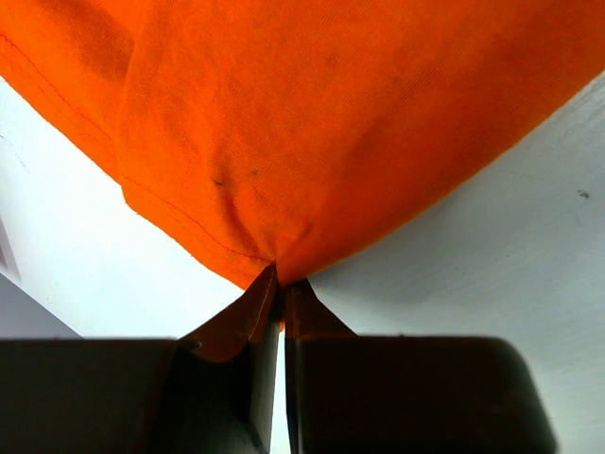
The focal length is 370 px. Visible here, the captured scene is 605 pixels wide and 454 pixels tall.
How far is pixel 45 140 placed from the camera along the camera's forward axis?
17.4cm

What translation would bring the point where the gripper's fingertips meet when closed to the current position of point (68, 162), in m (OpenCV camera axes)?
(-0.105, -0.051, 0.027)

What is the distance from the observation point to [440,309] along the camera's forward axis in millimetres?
125

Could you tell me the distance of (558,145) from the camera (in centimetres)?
8.2

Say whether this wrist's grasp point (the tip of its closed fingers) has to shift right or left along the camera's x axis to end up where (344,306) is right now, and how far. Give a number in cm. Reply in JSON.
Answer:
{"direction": "right", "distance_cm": 2.4}

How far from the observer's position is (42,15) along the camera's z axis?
0.12 m

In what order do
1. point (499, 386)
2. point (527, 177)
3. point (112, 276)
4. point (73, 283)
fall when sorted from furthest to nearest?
point (73, 283) → point (112, 276) → point (527, 177) → point (499, 386)

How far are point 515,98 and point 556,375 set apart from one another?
0.07 metres

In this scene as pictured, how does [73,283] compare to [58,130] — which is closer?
[58,130]

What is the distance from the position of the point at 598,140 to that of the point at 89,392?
0.329ft

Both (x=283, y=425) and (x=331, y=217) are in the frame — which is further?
(x=283, y=425)

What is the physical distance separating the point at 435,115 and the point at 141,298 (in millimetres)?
203

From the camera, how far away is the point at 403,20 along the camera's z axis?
7.7cm

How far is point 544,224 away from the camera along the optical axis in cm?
9.3

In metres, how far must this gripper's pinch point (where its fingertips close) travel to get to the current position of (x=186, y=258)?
0.06

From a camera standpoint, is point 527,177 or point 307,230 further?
point 307,230

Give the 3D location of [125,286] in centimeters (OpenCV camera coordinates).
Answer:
(-10.7, 3.3, 22.7)

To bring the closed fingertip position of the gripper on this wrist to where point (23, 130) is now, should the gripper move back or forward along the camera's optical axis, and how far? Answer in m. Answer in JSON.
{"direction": "forward", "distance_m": 0.029}

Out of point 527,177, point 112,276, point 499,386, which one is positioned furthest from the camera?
point 112,276

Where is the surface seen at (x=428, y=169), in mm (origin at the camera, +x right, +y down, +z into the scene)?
(33, -16, 93)

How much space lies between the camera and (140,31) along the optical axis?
102 mm

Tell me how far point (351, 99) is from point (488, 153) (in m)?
0.04

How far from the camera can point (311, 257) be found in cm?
12.3

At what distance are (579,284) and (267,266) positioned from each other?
96mm

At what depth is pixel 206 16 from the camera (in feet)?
0.31

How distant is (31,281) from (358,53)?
335 mm

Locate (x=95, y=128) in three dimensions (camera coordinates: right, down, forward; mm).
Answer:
(-80, -41, 145)
